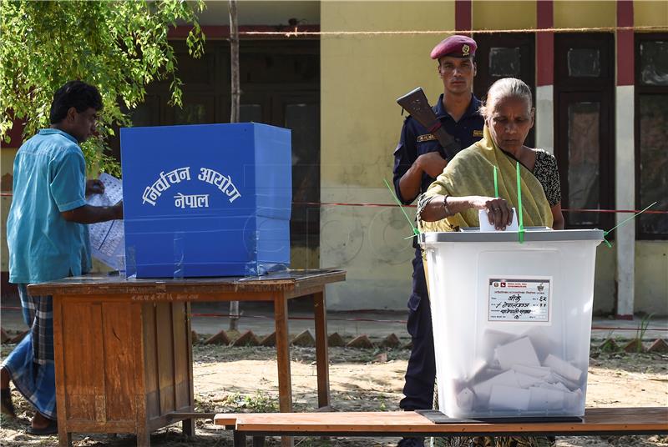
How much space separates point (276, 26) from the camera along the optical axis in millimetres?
20815

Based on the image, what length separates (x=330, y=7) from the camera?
19.2 m

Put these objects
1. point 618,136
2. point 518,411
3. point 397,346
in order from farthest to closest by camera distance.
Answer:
point 618,136 → point 397,346 → point 518,411

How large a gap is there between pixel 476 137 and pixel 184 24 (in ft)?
44.3

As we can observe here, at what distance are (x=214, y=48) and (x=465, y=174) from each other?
633 inches

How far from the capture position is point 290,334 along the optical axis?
625 inches

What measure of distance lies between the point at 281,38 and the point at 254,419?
1579cm

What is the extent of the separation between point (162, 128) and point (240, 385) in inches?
170

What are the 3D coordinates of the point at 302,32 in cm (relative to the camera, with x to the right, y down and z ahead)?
(-33, -203, 1860)

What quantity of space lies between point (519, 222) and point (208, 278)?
259cm

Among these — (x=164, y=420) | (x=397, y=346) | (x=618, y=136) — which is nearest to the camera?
(x=164, y=420)

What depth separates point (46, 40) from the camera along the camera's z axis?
10816 mm

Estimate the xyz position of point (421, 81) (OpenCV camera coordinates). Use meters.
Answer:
(0.96, -1.57, 19.21)

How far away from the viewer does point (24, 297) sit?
9125mm

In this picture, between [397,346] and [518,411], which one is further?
[397,346]

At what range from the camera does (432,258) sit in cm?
514

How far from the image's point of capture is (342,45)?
19.3 metres

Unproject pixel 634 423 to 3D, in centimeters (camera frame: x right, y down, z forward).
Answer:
(85, 57, 496)

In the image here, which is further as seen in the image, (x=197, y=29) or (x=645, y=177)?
(x=645, y=177)

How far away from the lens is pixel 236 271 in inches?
287

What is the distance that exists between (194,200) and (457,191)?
196cm

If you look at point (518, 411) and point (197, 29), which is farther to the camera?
point (197, 29)

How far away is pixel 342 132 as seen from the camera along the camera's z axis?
19.4 metres
